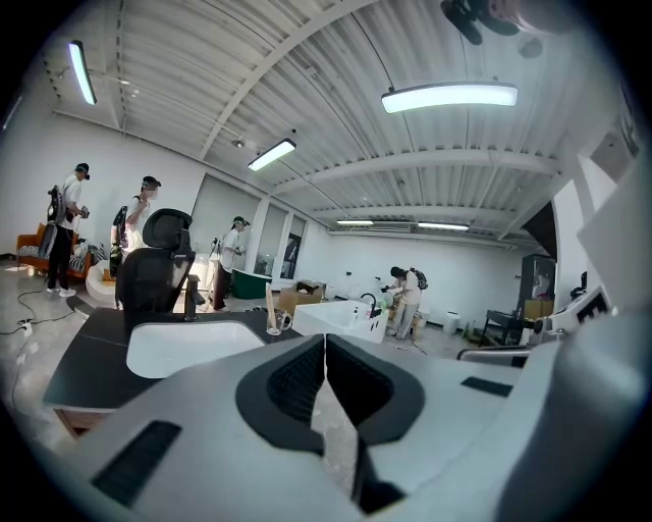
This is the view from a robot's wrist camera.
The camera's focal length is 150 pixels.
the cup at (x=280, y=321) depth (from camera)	61 cm
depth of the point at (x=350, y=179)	291 cm
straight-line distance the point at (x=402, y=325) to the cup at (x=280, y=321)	300 cm
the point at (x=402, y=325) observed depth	280 cm
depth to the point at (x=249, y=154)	250 cm
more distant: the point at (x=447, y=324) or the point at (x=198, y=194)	the point at (x=447, y=324)
